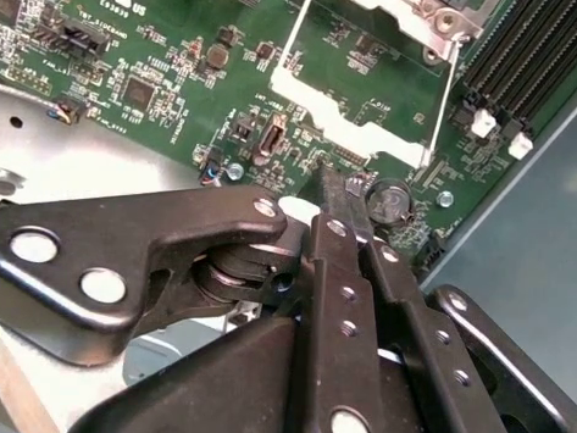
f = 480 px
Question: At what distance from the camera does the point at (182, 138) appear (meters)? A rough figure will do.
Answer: 0.22 meters.

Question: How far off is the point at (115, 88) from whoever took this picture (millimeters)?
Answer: 206 millimeters.

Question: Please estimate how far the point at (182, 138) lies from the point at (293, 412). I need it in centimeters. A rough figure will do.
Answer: 17 centimeters.

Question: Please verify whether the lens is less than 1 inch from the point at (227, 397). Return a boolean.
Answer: False

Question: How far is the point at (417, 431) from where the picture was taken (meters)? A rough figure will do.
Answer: 0.08 meters.

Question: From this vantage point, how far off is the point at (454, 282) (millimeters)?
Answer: 230 millimeters.

